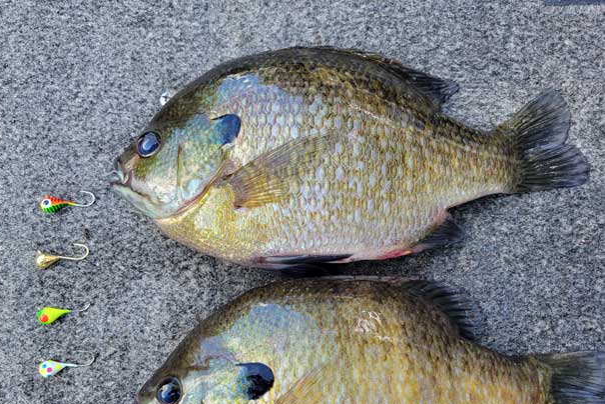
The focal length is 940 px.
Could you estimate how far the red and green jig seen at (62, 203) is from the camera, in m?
approx. 0.449 m
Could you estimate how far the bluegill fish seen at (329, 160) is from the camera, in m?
approx. 0.398 m
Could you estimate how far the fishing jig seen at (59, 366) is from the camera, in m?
approx. 0.441 m
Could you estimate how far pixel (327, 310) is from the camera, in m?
approx. 0.393 m
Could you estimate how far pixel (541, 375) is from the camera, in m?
approx. 0.400 m
